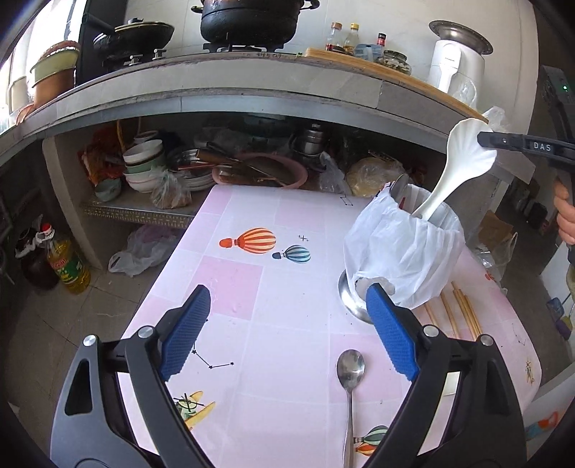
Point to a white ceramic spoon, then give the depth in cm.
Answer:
(456,169), 19.6 cm

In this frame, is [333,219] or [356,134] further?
[356,134]

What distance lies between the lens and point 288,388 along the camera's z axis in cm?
19.4

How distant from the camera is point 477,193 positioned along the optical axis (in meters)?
0.458

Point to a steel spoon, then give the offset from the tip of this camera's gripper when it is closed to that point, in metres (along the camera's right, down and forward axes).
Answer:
(350, 377), offset (0.072, 0.138, 0.077)

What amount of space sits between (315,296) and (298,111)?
323mm

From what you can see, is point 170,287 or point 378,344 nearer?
point 378,344

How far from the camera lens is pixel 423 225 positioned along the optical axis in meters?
0.181

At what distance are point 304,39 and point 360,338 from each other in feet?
3.138

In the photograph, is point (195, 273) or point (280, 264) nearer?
point (195, 273)

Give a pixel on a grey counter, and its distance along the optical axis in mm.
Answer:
(251, 90), 310 mm

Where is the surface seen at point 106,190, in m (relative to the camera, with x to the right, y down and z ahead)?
(-0.617, -0.131, 0.549)

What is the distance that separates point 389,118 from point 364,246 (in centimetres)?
25.4

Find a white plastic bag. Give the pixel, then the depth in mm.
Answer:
(402,252), 192 mm

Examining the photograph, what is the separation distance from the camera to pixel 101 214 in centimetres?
58.1

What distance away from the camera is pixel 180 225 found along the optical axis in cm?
60.2

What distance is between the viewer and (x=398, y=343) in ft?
0.243

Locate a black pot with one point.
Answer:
(251,18)

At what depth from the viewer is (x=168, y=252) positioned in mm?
840

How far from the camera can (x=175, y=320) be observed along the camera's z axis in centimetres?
7.7

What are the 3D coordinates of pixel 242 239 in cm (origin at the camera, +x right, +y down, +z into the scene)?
(-8.0, 1.8, 36.9)

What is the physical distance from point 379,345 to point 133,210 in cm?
72.4
